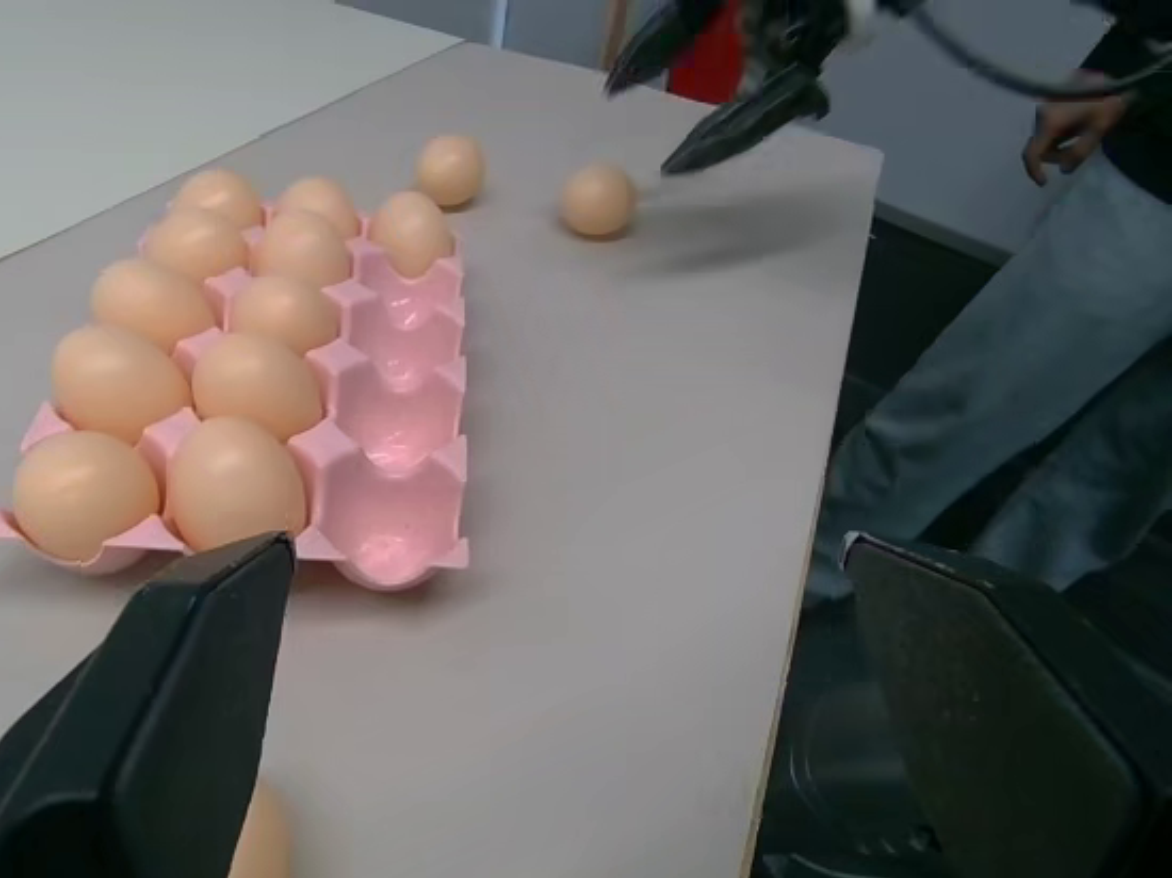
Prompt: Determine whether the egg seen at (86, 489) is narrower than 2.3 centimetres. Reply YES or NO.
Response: NO

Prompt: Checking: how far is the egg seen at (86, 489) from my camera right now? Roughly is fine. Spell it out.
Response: twenty-two centimetres

